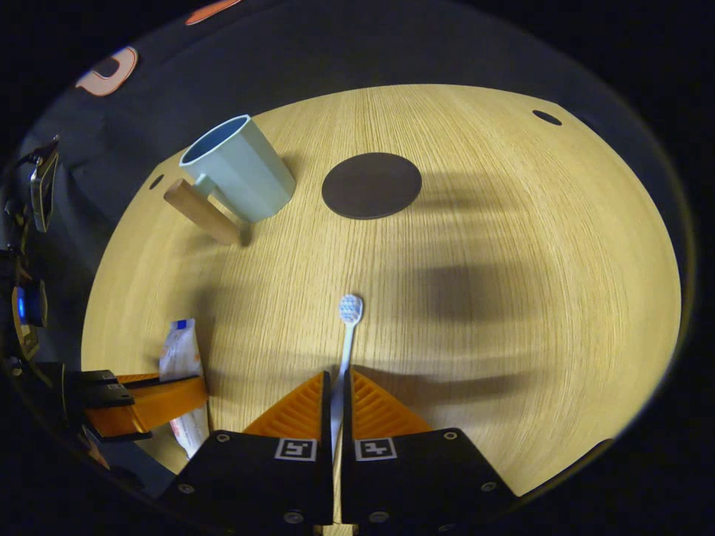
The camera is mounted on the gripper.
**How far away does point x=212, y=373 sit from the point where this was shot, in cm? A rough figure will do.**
roughly 15 centimetres

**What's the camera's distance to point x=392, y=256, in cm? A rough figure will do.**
roughly 16 centimetres

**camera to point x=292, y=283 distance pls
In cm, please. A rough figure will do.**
roughly 17 centimetres

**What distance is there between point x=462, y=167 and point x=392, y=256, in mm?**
roughly 121 millimetres

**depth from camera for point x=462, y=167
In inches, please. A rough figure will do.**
roughly 7 inches

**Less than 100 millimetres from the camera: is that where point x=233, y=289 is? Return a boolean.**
false

